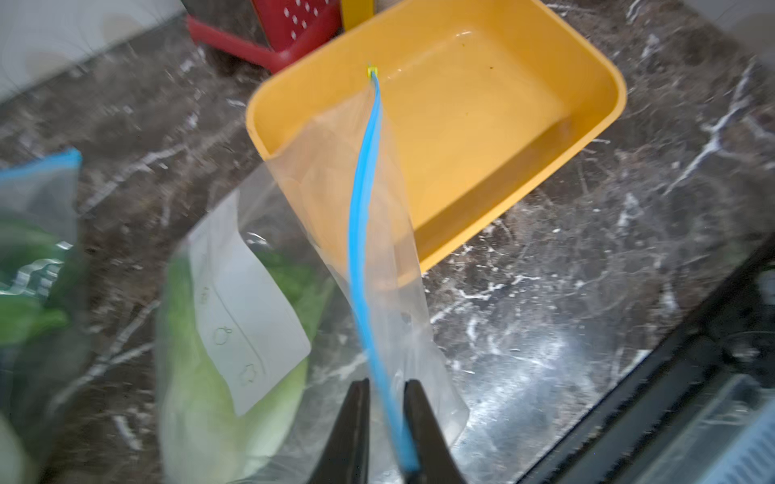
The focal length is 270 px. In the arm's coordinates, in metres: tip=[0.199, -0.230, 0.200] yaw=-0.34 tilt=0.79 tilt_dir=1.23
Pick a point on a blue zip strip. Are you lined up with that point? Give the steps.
Blue zip strip: pixel (399, 426)
Going straight down, the gripper lands at: (384, 394)
Gap right in the image ~ 0.004 m
Gap up in the image ~ -0.004 m
Image right, in the arm's axes = (cos(yaw), sin(yaw)) = (cos(-0.34), sin(-0.34)) = (0.943, -0.333)
Image up, in the arm's axes = (-sin(yaw), cos(yaw)) = (0.333, 0.943)
Move = gap right * image right + gap up * image up = 0.004 * (0.943, -0.333) + (-0.004) * (0.333, 0.943) = (0.002, -0.005) m
New position = tip + move = (0.199, -0.230) + (0.002, -0.005) = (0.201, -0.235) m
Distance to move = sqrt(0.002**2 + (-0.005)**2) = 0.005 m
Lined up (within 0.02 m)? 0.005 < 0.02, so yes
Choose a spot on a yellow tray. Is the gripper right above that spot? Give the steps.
Yellow tray: pixel (501, 91)
Going straight down, the gripper lands at: (384, 394)
Gap right in the image ~ 0.160 m
Gap up in the image ~ 0.312 m
Image right, in the arm's axes = (cos(yaw), sin(yaw)) = (cos(-0.34), sin(-0.34)) = (0.943, -0.333)
Image up, in the arm's axes = (-sin(yaw), cos(yaw)) = (0.333, 0.943)
Move = gap right * image right + gap up * image up = 0.160 * (0.943, -0.333) + 0.312 * (0.333, 0.943) = (0.255, 0.241) m
New position = tip + move = (0.199, -0.230) + (0.255, 0.241) = (0.454, 0.011) m
Distance to move = sqrt(0.255**2 + 0.241**2) = 0.351 m
Lined up (within 0.02 m)? 0.351 >= 0.02, so no
